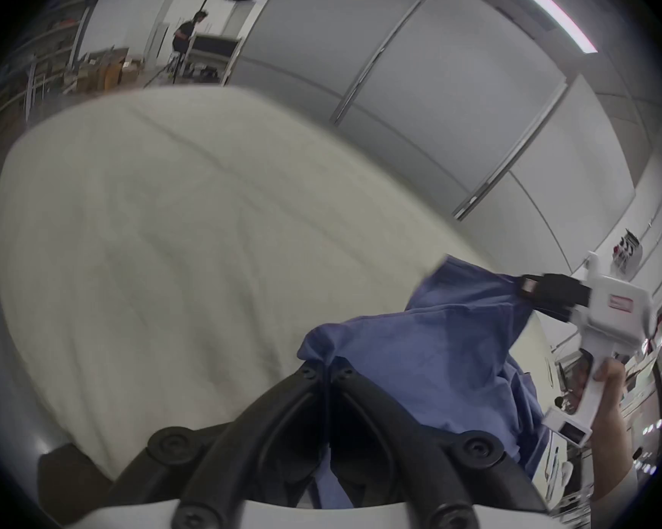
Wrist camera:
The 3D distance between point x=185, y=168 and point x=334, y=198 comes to 23 cm.
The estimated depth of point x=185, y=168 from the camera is 22 cm.
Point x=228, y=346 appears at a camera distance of 14 cm.
